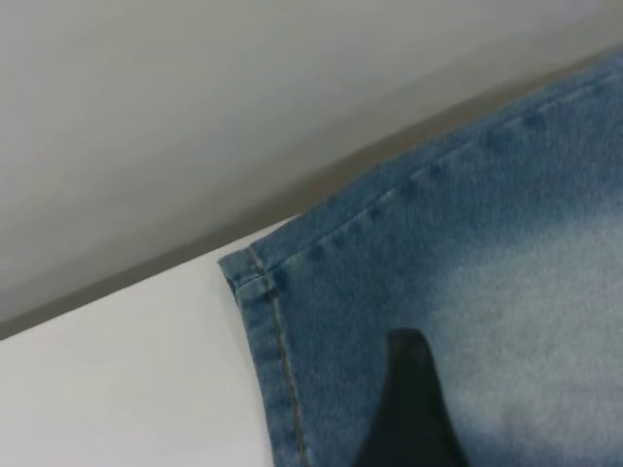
> how far away is the surface at <424, 48> from the surface at <98, 160>
Measure in m. Leave out the unit.
0.199
> For this image, determine the depth of the surface at <327, 113>. Measure in m. Leave out the unit.
0.371
> i need the depth for the surface at <45, 185>
Measure in m. Leave out the unit.
0.335
> quick check: the surface at <18, 403> or the surface at <424, 48> closer to cam?
surface at <18, 403>
> what is distance of the surface at <98, 160> to the camera
Measure in m. Leave out the unit.
0.333
> Work out how far the surface at <18, 403> is from the surface at <229, 128>. Measure in m. Leave out the unit.
0.183
